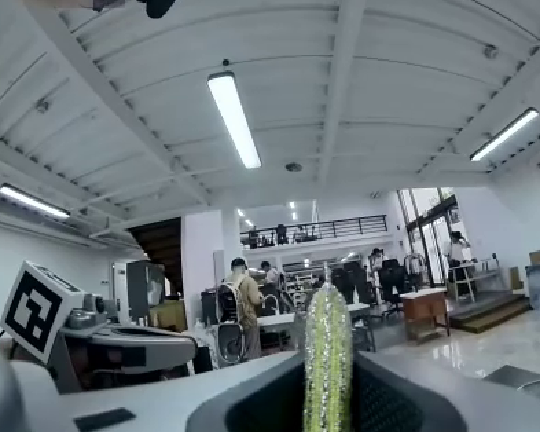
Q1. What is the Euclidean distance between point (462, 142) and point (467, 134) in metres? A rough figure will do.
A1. It comes to 0.2 metres.

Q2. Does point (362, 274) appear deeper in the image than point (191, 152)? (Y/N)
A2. Y

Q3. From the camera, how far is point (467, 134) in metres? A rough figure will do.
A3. I'd estimate 2.0 metres.

